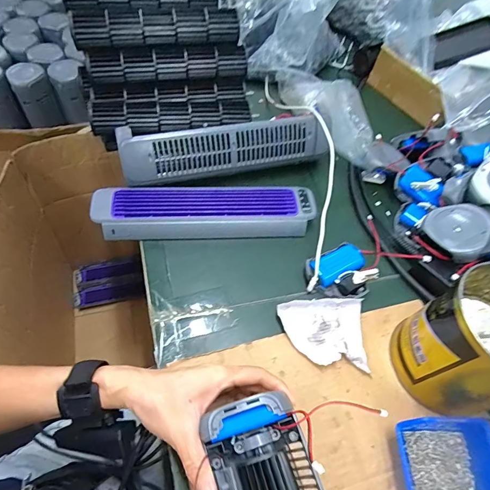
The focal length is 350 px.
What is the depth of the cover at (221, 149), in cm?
50.8
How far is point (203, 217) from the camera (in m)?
0.460
